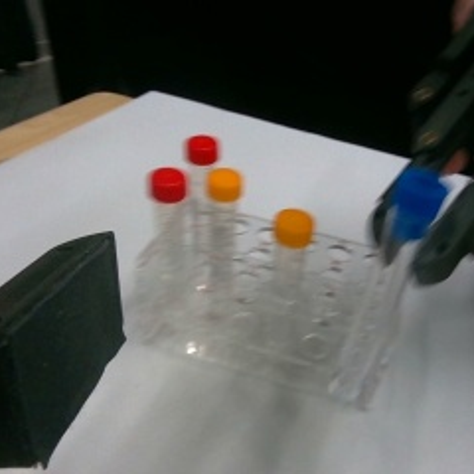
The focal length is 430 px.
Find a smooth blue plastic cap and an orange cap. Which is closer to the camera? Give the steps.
Smooth blue plastic cap: pixel (419, 192), depth ≈ 12.9 cm
Orange cap: pixel (295, 222), depth ≈ 21.5 cm
Compare the depths: 12.9 < 21.5
Closer to the camera: smooth blue plastic cap
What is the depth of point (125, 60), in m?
1.425
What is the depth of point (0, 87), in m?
2.130
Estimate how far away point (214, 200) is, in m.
0.242
